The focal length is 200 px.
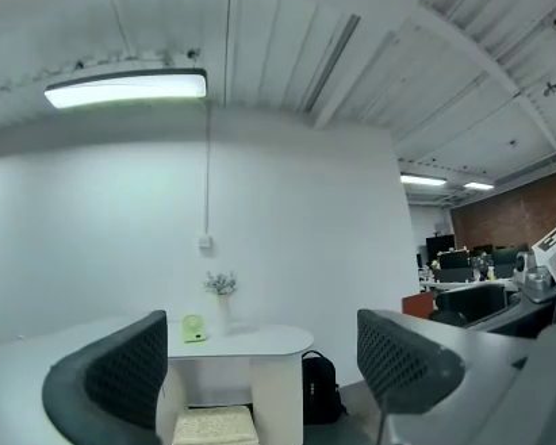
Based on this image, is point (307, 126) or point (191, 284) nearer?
point (191, 284)

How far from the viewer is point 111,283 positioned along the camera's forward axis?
1194 millimetres

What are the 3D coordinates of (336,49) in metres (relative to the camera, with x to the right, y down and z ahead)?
(0.457, -1.287, 1.219)

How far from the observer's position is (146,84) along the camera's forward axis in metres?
0.949

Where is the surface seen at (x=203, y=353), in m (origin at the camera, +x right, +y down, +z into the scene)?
(-0.336, 0.616, 0.823)

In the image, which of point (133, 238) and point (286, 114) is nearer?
point (133, 238)

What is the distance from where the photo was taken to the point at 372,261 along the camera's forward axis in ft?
5.684

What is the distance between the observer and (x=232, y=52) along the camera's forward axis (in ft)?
3.841

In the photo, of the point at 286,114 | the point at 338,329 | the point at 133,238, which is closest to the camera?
the point at 133,238

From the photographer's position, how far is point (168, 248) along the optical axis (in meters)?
1.353

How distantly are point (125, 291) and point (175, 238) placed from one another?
0.546 m

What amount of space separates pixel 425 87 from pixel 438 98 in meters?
0.280

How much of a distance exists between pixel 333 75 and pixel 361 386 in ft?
8.791

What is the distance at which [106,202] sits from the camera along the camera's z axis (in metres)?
1.287

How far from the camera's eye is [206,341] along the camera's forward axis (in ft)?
3.191

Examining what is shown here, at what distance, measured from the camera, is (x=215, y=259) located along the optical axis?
4.660 feet

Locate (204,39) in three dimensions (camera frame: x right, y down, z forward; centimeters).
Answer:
(-47.8, -124.5, 104.0)

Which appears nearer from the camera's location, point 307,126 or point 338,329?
point 338,329

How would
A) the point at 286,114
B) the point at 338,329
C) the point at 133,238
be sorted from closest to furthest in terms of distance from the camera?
the point at 133,238
the point at 338,329
the point at 286,114

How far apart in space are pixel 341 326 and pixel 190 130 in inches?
82.13

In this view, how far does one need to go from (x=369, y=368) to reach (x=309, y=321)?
1591 mm

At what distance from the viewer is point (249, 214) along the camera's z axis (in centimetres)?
154.6

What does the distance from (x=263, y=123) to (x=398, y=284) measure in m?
1.967
